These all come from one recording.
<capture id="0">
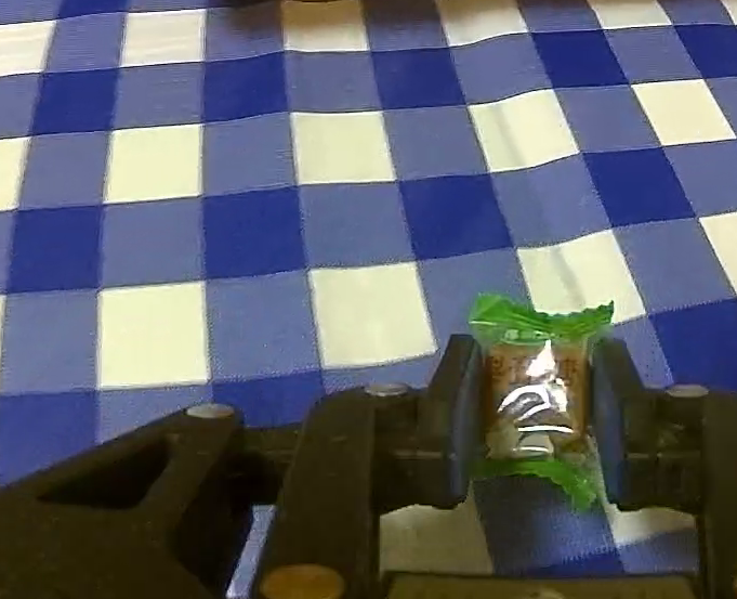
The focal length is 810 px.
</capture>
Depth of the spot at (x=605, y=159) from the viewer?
around 232mm
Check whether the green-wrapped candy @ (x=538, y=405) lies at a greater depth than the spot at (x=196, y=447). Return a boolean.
true
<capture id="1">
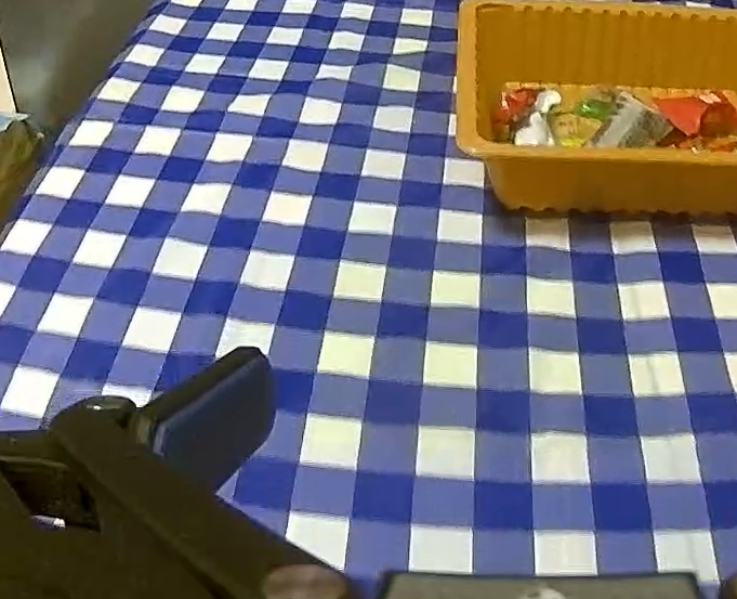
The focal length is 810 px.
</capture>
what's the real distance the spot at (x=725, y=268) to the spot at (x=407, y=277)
around 200mm
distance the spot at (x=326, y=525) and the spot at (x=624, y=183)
around 280mm
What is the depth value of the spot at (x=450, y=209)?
around 521mm
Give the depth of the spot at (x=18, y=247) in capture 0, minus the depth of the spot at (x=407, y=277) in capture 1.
-269mm
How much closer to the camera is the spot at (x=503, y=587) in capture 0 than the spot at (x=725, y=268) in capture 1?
406mm
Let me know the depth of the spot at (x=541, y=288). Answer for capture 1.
around 471mm
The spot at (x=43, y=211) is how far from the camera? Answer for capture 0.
around 217mm
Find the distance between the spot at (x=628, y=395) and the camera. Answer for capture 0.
around 107mm
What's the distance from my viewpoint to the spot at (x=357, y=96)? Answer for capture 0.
around 246mm
